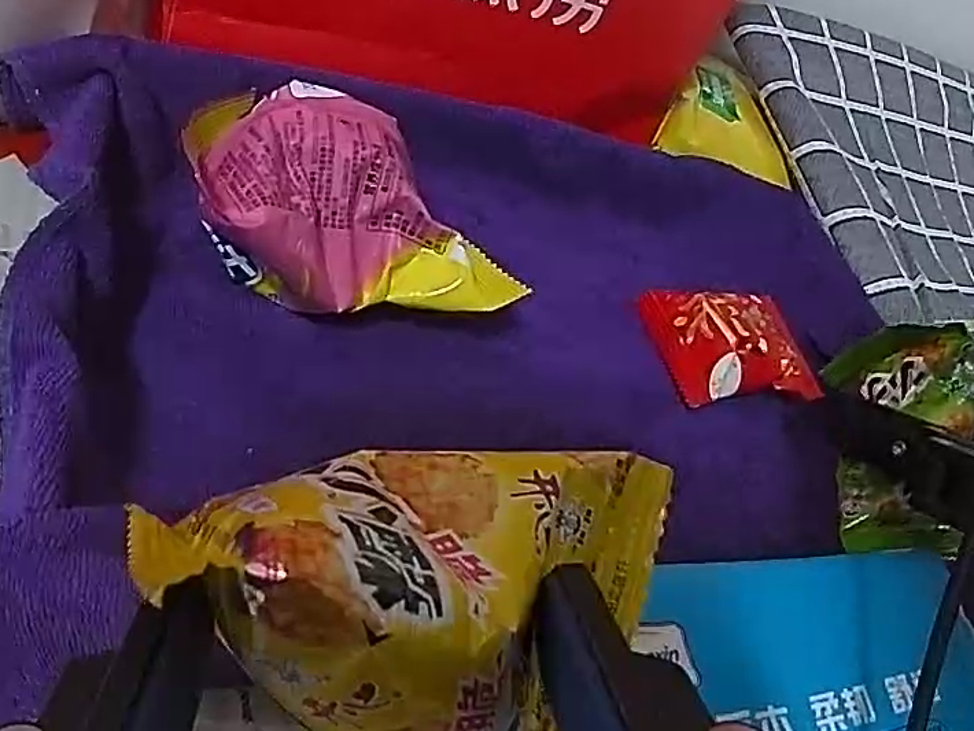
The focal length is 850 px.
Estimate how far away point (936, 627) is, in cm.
16.4
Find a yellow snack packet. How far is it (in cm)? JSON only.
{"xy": [414, 595], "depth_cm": 9.7}
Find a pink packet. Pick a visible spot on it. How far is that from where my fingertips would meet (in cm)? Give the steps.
Where the fingertips would meet: pixel (368, 590), depth ≈ 13.1 cm
Pink packet: pixel (325, 209), depth ≈ 22.7 cm
Ahead = object depth − fingertip depth = 22.7 − 13.1 = 9.6 cm
Right of the fingertips ≈ -1.2 cm
Down from the fingertips ≈ -7.9 cm
Distance = √(ahead² + right² + down²) = √(9.6² + (-1.2)² + (-7.9)²) = 12.5 cm
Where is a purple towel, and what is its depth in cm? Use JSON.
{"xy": [248, 380], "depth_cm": 23.5}
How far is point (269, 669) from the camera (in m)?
0.100
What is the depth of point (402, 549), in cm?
10.2
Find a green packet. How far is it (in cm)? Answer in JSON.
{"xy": [906, 380], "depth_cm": 23.0}
